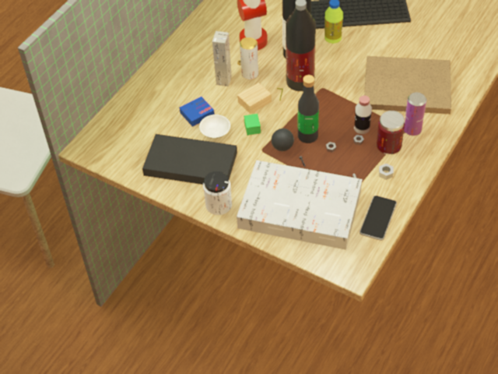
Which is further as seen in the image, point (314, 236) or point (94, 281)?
point (94, 281)

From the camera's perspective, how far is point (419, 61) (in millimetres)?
2892

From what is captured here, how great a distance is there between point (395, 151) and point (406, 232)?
90.8 cm

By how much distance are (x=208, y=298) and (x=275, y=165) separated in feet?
3.012

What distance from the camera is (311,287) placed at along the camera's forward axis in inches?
133.36

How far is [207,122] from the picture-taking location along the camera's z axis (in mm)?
2780

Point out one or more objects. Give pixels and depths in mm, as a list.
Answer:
- bowl [215,126]: 2781 mm

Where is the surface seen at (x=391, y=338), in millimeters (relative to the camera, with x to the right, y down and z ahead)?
(492, 524, 3242)

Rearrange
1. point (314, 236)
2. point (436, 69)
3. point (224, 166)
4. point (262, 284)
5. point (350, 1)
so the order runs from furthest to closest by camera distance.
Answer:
point (262, 284) → point (350, 1) → point (436, 69) → point (224, 166) → point (314, 236)

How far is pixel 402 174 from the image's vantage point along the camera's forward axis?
8.665 ft

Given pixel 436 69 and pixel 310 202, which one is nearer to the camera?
pixel 310 202

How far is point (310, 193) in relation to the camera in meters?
2.543

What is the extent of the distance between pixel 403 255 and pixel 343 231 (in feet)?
3.483

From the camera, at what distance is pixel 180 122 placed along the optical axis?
2802mm

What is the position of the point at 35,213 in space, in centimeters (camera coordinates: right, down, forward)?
(-74.0, 9.3, 324.3)

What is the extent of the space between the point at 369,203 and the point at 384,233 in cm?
11.3

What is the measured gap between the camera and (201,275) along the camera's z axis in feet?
11.278

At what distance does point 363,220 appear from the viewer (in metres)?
2.535
